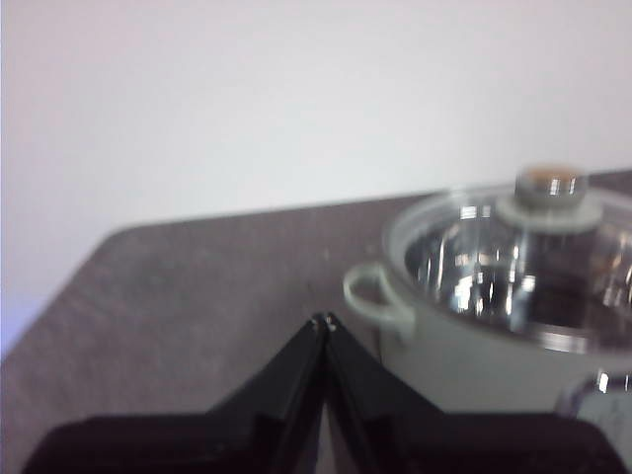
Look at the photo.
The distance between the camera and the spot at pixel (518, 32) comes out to seventy-one centimetres.
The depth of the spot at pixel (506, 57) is seventy-three centimetres.
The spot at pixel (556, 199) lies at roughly thirty-one centimetres from the camera.
